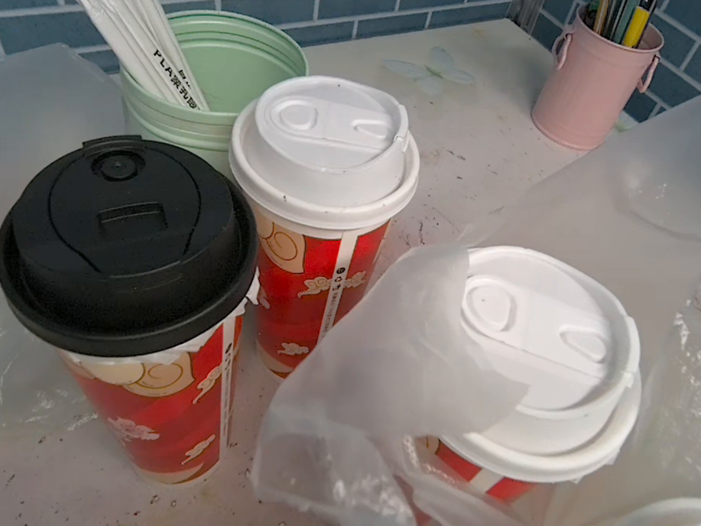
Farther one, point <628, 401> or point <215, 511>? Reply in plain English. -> That's point <215, 511>.
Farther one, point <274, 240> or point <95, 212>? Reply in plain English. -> That's point <274, 240>.
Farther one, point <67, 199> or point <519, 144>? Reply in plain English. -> That's point <519, 144>.
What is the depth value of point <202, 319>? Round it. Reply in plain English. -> It's about 7 inches away.
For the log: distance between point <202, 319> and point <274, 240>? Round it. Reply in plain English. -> Roughly 3 inches in a straight line.
